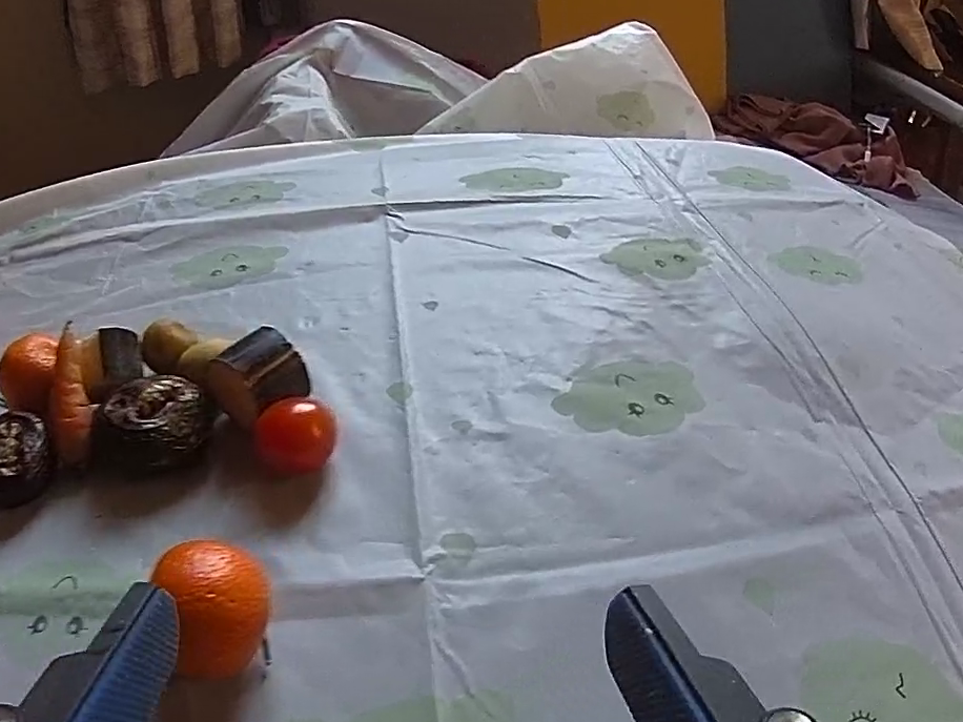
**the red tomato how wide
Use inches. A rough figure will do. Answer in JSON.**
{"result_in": 1}

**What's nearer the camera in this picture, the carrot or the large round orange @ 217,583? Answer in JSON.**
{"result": "large round orange"}

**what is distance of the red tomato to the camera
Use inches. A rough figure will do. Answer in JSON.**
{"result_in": 9}

